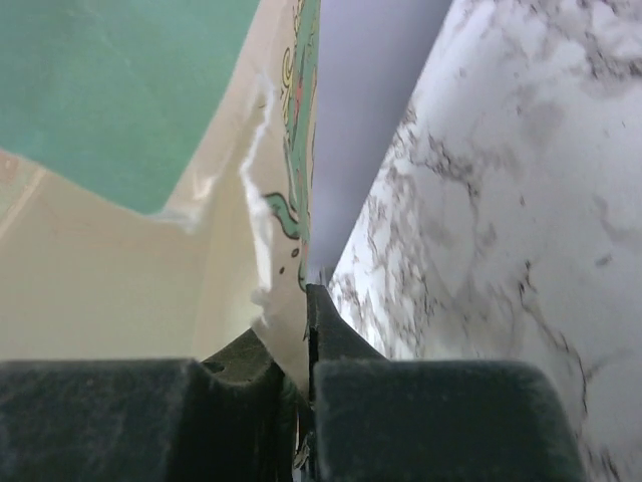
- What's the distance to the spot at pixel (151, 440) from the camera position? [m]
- Roughly 0.030 metres.
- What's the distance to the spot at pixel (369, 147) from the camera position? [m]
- Roughly 0.432 metres.
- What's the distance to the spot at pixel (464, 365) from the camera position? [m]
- Roughly 0.034 metres.
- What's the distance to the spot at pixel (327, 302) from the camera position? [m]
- Roughly 0.120 metres.
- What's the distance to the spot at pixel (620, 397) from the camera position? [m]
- Roughly 0.121 metres.
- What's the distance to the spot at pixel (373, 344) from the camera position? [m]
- Roughly 0.310 metres.
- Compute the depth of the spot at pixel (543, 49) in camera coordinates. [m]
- Roughly 0.200 metres.
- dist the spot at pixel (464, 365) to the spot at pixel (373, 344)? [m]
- Roughly 0.285 metres.
